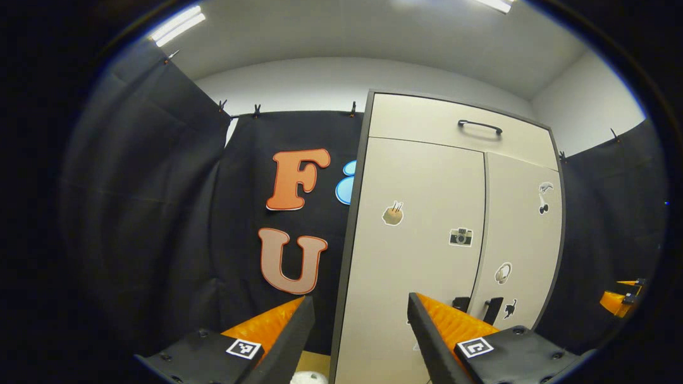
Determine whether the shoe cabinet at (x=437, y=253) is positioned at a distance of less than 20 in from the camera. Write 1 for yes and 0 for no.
1
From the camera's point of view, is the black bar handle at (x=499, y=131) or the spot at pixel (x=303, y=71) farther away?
The spot at pixel (x=303, y=71).
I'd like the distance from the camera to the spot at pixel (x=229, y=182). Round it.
Roughly 34 in.
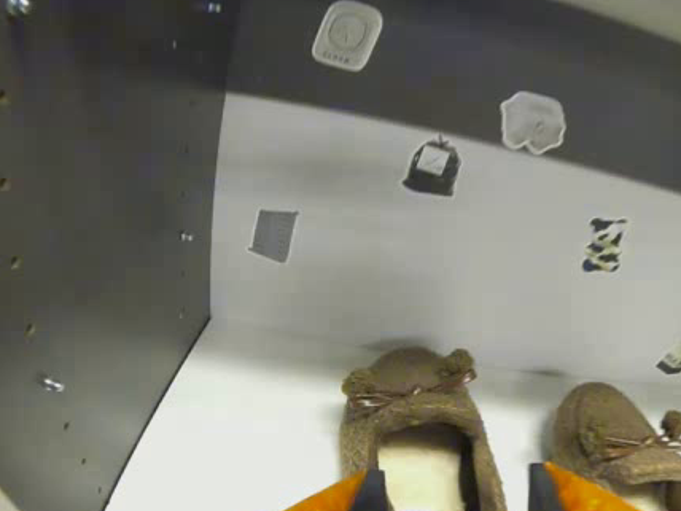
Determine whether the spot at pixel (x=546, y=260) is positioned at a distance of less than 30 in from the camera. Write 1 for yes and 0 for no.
1
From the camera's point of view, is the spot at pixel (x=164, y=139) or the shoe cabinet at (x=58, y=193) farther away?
The spot at pixel (x=164, y=139).
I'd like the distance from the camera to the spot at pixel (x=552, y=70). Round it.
Roughly 12 in.
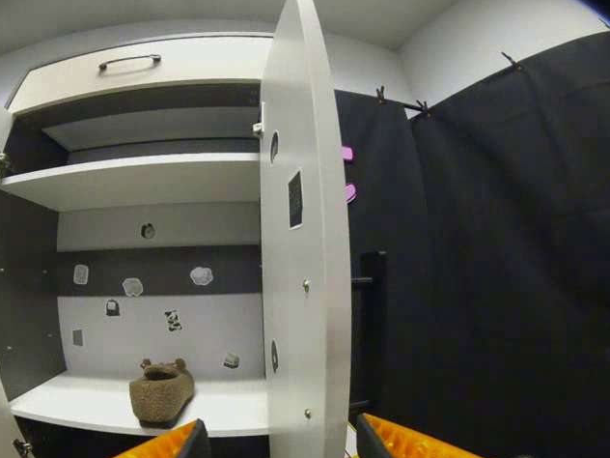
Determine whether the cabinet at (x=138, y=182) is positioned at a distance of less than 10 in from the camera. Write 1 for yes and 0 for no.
0
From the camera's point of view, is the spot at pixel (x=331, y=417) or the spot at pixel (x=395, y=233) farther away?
The spot at pixel (x=395, y=233).
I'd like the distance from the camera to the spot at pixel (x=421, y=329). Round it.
Roughly 36 in.
